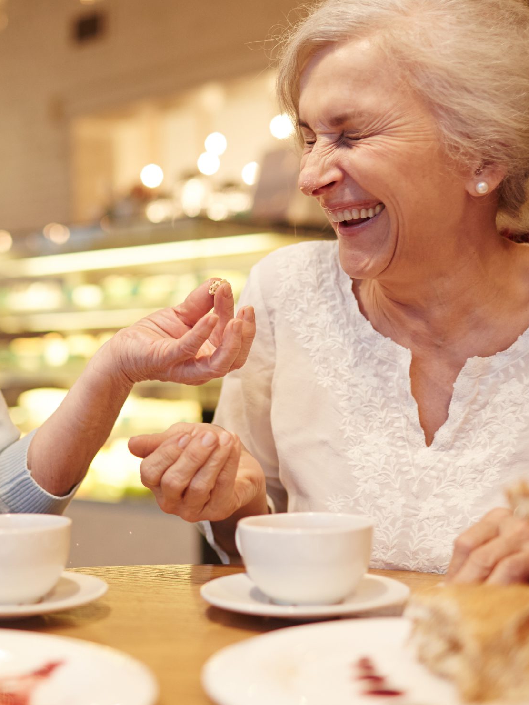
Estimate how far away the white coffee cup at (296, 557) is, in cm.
97.0
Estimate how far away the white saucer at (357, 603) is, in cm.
102.5
